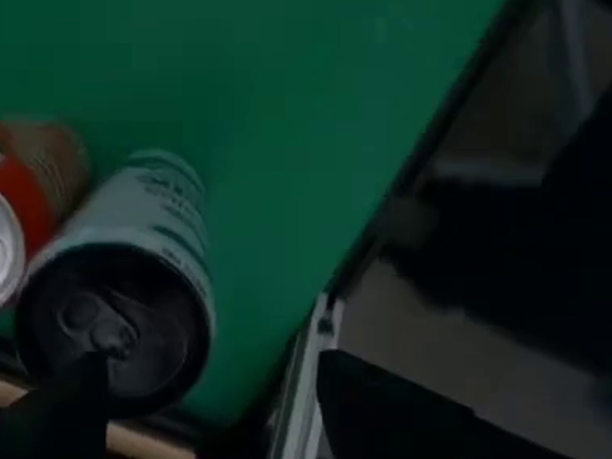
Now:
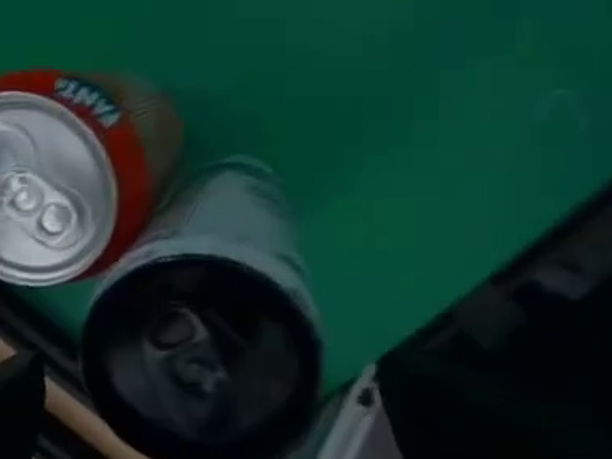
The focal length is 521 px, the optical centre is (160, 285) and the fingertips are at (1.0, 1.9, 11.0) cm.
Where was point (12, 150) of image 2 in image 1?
out of view
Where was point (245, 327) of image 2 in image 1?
[141, 293]
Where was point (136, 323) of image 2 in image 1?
[52, 315]
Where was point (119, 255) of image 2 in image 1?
[28, 267]
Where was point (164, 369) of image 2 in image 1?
[85, 345]
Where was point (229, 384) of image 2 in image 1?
[143, 343]
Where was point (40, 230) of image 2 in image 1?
out of view
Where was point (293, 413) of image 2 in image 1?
[200, 352]
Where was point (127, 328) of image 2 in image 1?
[47, 322]
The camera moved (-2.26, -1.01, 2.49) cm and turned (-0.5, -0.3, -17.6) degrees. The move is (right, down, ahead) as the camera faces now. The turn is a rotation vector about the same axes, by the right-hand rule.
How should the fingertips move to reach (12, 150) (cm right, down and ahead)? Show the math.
Same point in image 1: out of view, so can't triangulate
Depth by eye ≈ 13.3 cm
Right of the camera = (x − centre x) × depth ÷ focal length = (12 − 160) × 13.3 ÷ 521 = -3.8 cm
Down from the camera = (y − centre y) × depth ÷ focal length = (150 − 285) × 13.3 ÷ 521 = -3.4 cm
Offset = (right, down, depth) − fingertips = (-3.8, -3.4, 13.3) − (1.0, 1.9, 11.0) = (-4.8, -5.3, 2.3) cm
Would the fingertips close on that exact spot? no
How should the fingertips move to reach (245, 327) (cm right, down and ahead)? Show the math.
Same point in image 1: (141, 293)
Lens distortion: small
Without the rotation = (141, 293) rotated by (0.5, 0.3, 17.6) degrees = (143, 283)
Shift in x = 143 − 245 = -102 px
Pixels from centre = 143 − 160 = -17 px
Depth = (focal length × move right − pixels from centre × move ahead) ÷ shift = (521 × (-2.26) − (-17) × 2.49) ÷ (-102) = (-1177.46 − (-42.33)) ÷ (-102) = -1135.13 ÷ (-102) = 11.1 cm
Right of the camera = (x − centre x) × depth ÷ focal length = (245 − 160) × 11.1 ÷ 521 = 1.8 cm
Down from the camera = (y − centre y) × depth ÷ focal length = (327 − 285) × 11.1 ÷ 521 = 0.9 cm
Offset = (right, down, depth) − fingertips = (1.8, 0.9, 11.1) − (1.0, 1.9, 11.0) = (0.8, -1.0, 0.1) cm
Would the fingertips close on that exact spot? maybe
